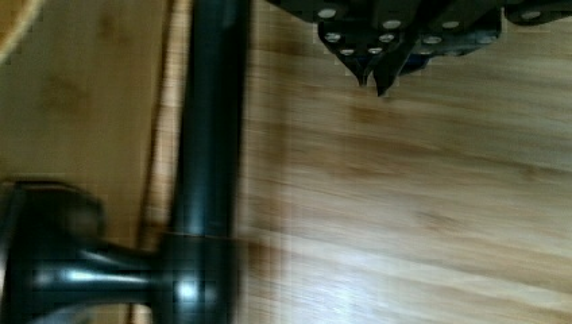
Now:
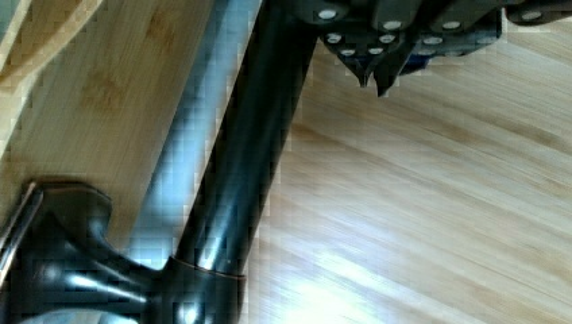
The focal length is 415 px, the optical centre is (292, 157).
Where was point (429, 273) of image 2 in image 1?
hidden
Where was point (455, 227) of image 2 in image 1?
hidden
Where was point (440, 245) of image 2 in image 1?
hidden
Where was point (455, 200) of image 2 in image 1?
hidden
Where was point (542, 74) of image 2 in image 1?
out of view
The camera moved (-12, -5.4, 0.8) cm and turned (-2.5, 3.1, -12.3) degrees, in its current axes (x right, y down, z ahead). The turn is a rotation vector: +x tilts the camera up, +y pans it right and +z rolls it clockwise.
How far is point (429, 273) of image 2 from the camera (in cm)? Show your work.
Same point in image 1: hidden, so can't triangulate
Depth ≈ 19.5 cm
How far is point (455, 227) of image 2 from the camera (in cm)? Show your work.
Same point in image 1: hidden, so can't triangulate
Depth ≈ 19.8 cm
